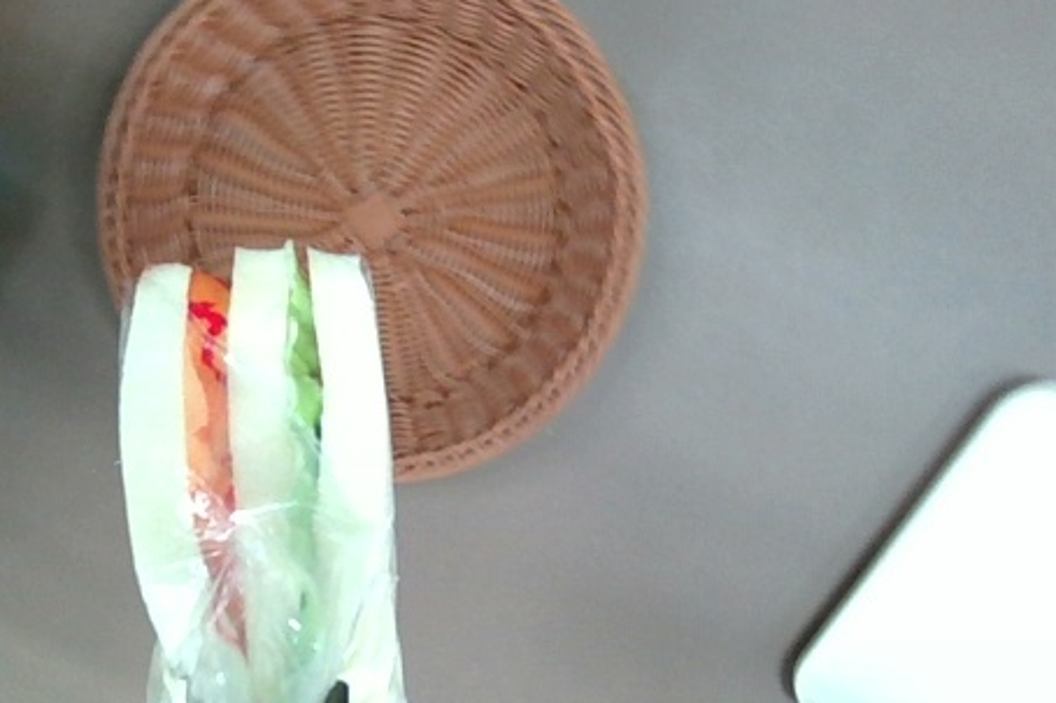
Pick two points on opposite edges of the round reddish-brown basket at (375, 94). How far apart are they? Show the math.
Physical size: about 28.7 cm
Edges: (155, 36), (619, 325)
Apparent size = sqrt((619 - 155)^2 + (325 - 36)^2) = 547 px
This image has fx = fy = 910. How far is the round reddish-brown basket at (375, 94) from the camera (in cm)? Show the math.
Depth = focal length * physical size / apparent size = 910 * 28.7 / 547 = 47.7 cm
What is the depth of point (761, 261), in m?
0.54
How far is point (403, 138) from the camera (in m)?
0.51
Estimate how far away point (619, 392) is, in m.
0.56
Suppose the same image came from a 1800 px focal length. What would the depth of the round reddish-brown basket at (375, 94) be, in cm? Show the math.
Depth = focal length * physical size / apparent size = 1800 * 28.7 / 547 = 94.4 cm
